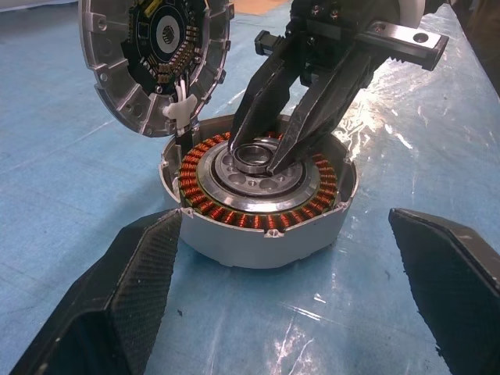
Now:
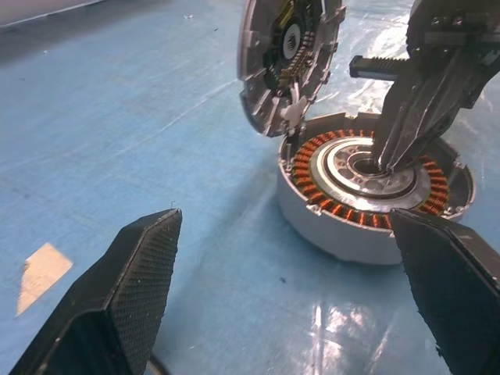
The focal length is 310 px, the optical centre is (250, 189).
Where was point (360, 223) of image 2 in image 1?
[239, 225]
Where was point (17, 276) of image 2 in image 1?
out of view
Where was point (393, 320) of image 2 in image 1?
[280, 325]
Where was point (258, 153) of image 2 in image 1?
hidden
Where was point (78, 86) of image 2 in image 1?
out of view
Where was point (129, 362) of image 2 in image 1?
on the gripper
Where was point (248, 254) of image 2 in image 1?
hidden
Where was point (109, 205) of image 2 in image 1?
out of view
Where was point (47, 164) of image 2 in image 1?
out of view
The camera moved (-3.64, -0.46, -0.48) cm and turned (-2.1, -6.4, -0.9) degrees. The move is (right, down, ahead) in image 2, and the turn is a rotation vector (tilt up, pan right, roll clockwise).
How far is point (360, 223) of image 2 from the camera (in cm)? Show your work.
Same point in image 1: (239, 225)
Lens distortion: small
With the camera's turn undone = (239, 225) rotated by (2.1, 6.4, 0.9) degrees = (273, 214)
Disparity in x = 273 - 360 = -87 px
Pixels from centre = 273 - 250 = 23 px
Depth = (focal length · move right - pixels from centre · move ahead) / disparity = (310 · (-3.64) - 23 · (-0.48)) / (-87) = (-1128.4 - (-11.04)) / (-87) = -1117.36 / (-87) = 12.8 cm
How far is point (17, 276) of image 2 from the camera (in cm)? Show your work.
Same point in image 1: out of view, so can't triangulate
Depth by eye ≈ 15.3 cm
